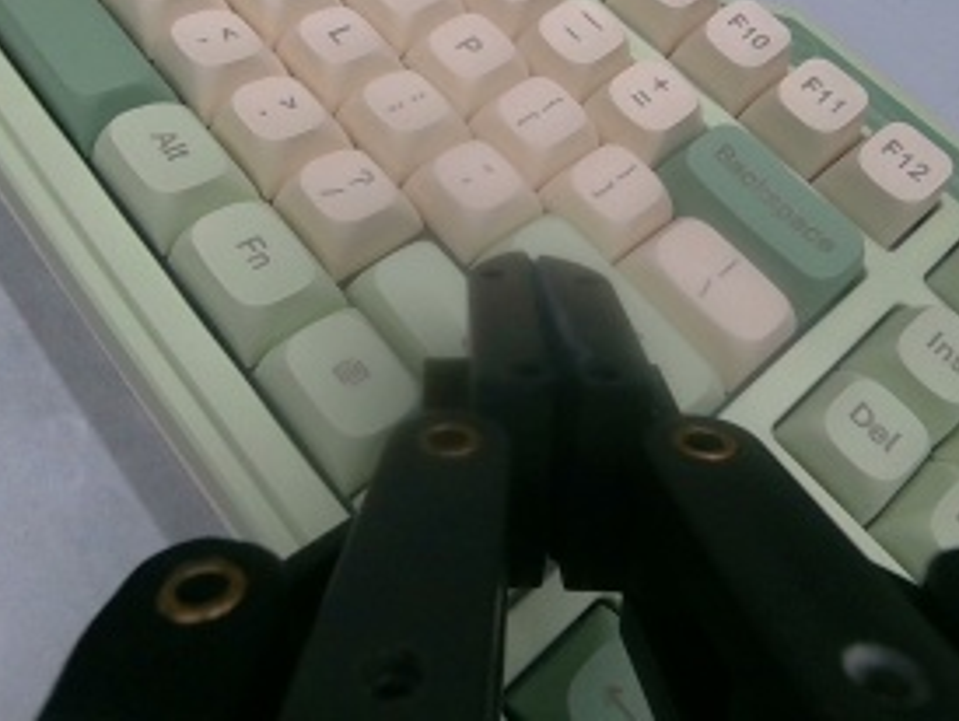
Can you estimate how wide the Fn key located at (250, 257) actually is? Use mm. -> 17 millimeters
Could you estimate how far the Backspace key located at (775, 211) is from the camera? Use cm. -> 12.8 centimeters
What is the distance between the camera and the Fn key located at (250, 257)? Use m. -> 0.110 meters
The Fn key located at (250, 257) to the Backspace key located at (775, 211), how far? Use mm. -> 86 millimeters
